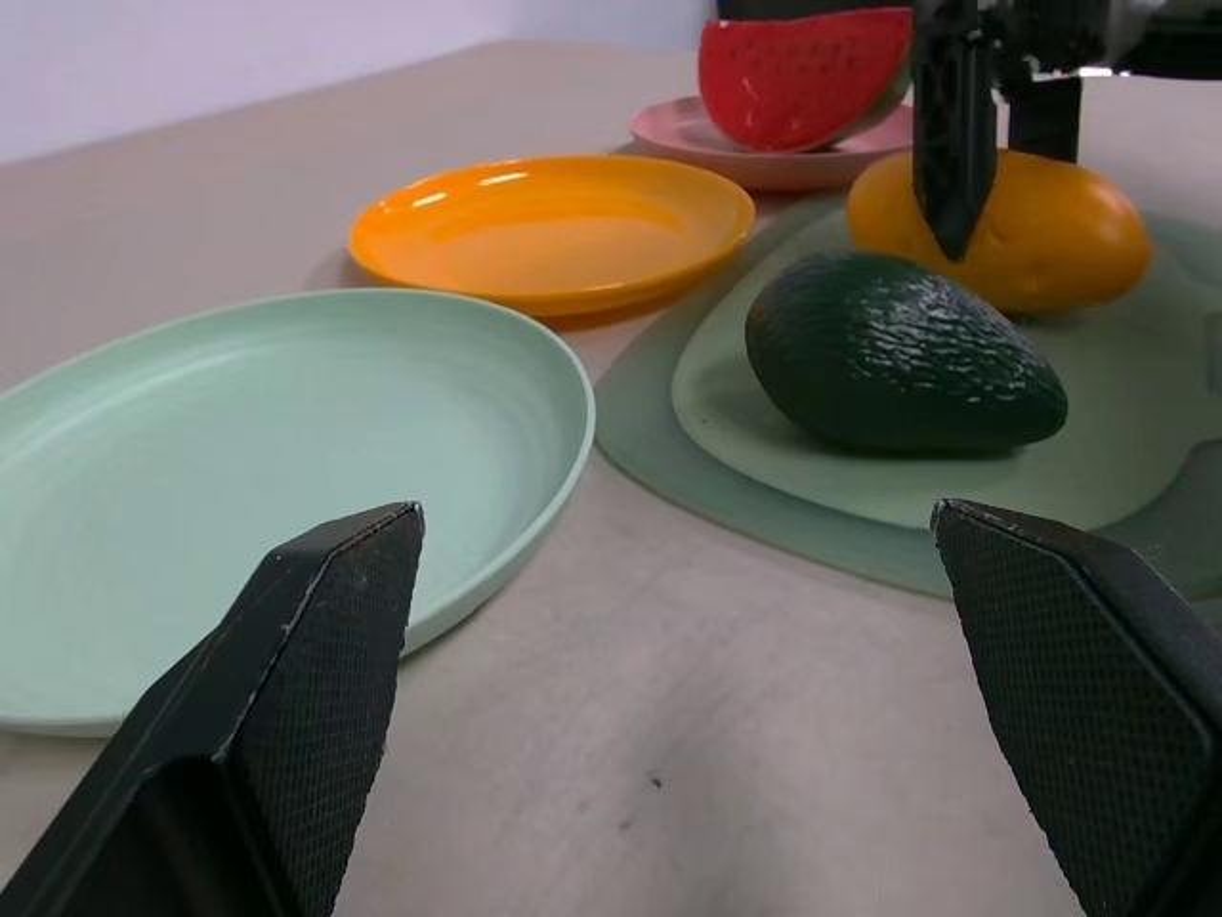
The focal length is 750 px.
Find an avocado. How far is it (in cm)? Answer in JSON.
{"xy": [881, 354], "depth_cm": 20.1}
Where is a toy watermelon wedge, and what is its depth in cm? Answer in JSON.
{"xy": [799, 85], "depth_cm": 41.1}
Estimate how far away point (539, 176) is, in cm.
43.7
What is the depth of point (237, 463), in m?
0.237
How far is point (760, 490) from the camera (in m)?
0.213
